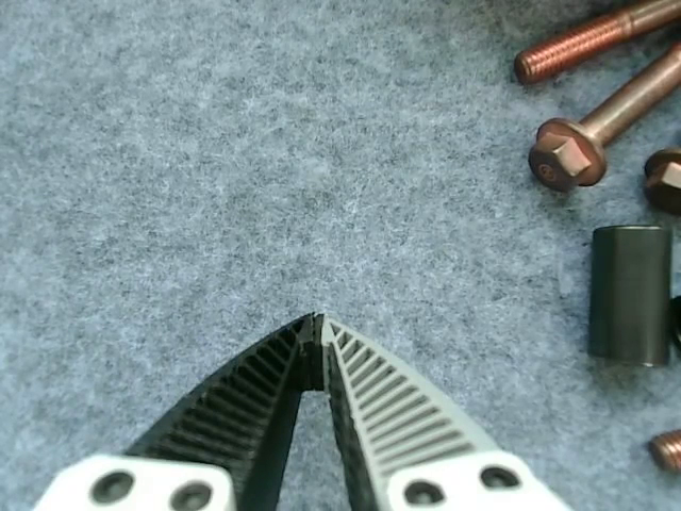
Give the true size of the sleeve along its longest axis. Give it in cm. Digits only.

3.3

